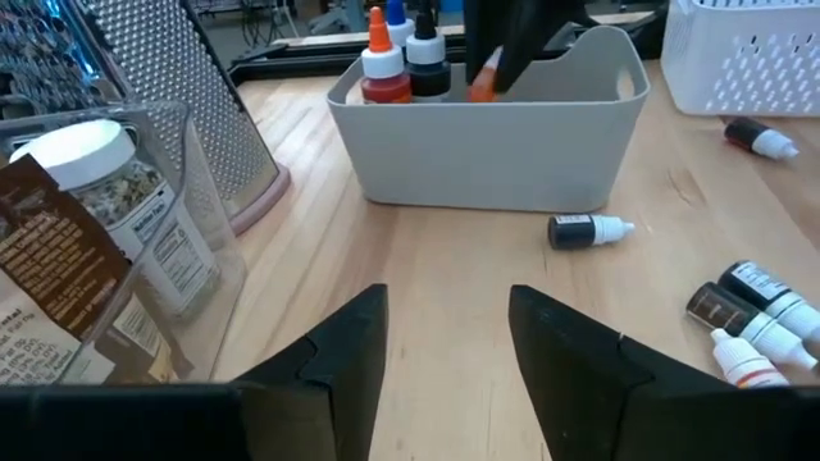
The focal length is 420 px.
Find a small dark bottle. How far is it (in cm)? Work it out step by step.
Pixel: (587, 231)
Edge pixels: (549, 231), (632, 231)
Span in the image = 632 - 549 = 83 px
Real span ≈ 5.1 cm
Depth = focal length · real span / span in the image = 420 · 5.1 / 83 = 25.8 cm
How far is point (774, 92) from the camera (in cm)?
31.7
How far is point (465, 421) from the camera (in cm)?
17.9
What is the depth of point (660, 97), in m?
0.383
